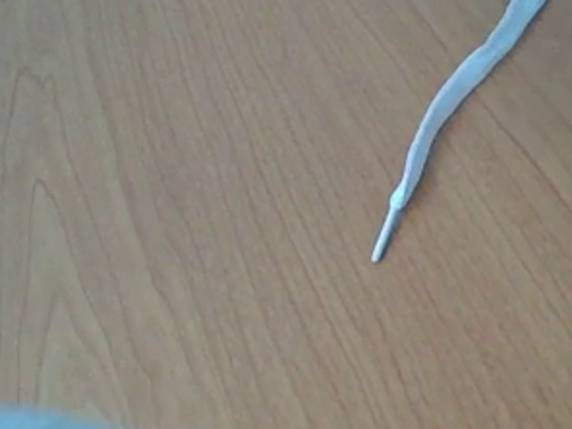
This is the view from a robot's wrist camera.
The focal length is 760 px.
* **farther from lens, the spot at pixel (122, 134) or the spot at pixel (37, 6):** the spot at pixel (37, 6)
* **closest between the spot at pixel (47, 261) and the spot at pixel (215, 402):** the spot at pixel (215, 402)
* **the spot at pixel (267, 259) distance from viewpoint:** 0.252 m
